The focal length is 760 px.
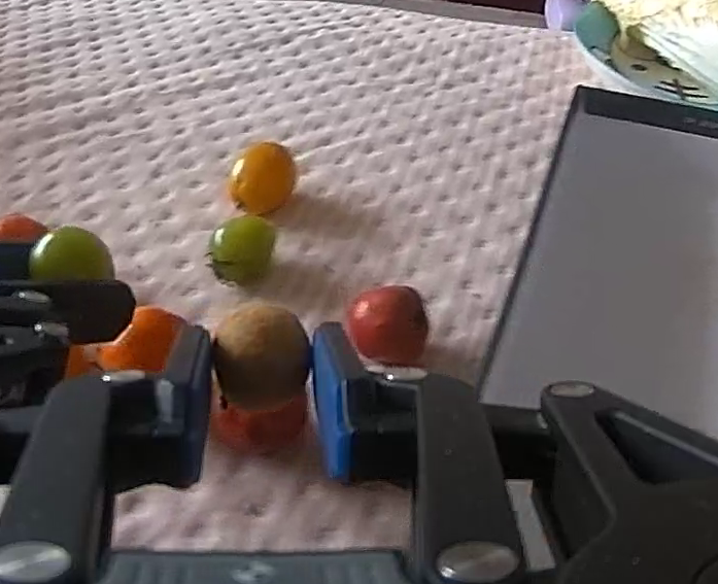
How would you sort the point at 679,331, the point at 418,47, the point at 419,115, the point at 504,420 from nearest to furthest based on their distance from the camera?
the point at 504,420, the point at 679,331, the point at 419,115, the point at 418,47

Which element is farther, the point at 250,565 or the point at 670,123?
the point at 670,123

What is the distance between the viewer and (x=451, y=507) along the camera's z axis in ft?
0.233

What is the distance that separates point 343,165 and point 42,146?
0.180 m

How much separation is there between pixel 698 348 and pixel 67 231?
24.8 centimetres

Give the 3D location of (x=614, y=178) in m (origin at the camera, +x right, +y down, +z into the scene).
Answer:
(0.136, -0.055, 0.386)

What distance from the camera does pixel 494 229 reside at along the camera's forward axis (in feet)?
1.203

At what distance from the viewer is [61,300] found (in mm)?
204

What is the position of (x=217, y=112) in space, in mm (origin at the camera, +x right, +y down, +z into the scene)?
(-85, -109, 451)

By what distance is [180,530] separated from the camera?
0.793ft

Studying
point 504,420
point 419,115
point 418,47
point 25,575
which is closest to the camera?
point 25,575

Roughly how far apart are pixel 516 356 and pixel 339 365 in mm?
198

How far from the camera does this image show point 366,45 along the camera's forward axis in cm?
52.0

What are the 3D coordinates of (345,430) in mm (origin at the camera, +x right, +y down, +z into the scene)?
(-1, 18, 100)

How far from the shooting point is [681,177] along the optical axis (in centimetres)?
38.7

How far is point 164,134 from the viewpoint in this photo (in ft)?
1.422

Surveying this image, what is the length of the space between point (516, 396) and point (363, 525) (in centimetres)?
7.8

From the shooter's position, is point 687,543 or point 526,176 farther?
point 526,176

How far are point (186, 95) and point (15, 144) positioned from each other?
0.115 m

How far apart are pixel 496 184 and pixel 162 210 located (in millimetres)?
173

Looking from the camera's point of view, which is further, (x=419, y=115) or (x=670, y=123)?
(x=419, y=115)

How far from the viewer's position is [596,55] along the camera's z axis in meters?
0.491

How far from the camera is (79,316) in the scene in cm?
21.0
